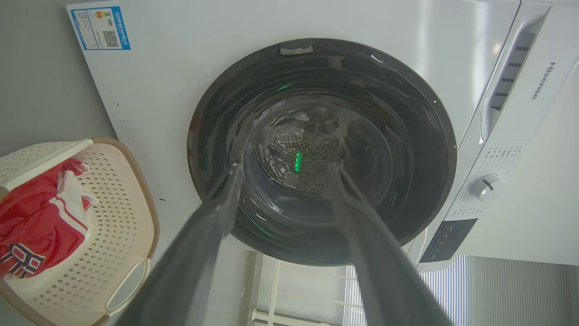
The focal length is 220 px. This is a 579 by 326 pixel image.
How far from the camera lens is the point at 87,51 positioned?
42.0 centimetres

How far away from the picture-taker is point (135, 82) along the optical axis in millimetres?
432

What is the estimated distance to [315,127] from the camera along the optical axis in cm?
46.5

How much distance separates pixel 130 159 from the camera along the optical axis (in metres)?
0.415

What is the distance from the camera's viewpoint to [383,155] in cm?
42.9

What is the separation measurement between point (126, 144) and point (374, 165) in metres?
0.575

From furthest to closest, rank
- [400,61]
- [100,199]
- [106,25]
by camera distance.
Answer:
[100,199] → [106,25] → [400,61]

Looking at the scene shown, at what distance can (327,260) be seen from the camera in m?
0.530

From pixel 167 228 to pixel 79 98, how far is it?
1.371 ft

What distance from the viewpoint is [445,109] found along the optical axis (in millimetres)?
333

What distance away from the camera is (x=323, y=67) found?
1.095ft

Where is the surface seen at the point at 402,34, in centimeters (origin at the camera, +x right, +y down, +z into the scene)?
(16.3, -17.4, 31.1)

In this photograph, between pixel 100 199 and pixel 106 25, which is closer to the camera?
pixel 106 25

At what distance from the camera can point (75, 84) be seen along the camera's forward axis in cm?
43.8

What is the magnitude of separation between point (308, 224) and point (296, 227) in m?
0.031

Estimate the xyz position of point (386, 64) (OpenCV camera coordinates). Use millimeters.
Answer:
(141, -132, 315)

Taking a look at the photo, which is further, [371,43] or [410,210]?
[410,210]

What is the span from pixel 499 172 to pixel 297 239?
441mm

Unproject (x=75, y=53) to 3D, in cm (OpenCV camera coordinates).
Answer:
(-43.7, -21.1, 43.2)

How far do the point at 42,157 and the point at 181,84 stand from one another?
23.1 centimetres

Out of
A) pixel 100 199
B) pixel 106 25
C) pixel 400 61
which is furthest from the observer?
pixel 100 199

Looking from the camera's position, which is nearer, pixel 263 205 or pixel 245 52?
pixel 245 52

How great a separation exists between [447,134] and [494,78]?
0.348 feet
